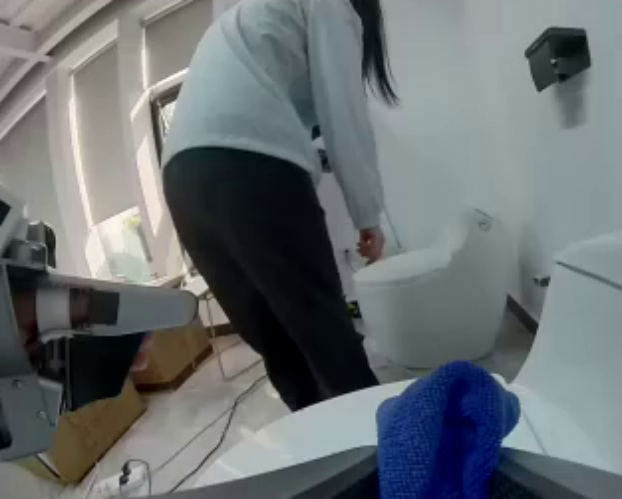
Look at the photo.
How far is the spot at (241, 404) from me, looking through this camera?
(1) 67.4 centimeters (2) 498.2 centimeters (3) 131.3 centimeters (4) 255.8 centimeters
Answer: (3) 131.3 centimeters
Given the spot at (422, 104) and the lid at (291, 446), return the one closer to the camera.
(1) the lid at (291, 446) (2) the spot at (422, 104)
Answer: (1) the lid at (291, 446)
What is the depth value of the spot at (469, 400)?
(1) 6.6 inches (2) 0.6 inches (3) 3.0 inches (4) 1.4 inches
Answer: (3) 3.0 inches
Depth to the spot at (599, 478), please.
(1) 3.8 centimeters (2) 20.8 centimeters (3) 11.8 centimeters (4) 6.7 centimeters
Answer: (1) 3.8 centimeters
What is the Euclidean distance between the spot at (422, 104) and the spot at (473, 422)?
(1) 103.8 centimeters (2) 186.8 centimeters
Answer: (2) 186.8 centimeters
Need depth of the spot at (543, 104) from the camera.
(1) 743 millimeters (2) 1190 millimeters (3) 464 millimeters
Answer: (1) 743 millimeters
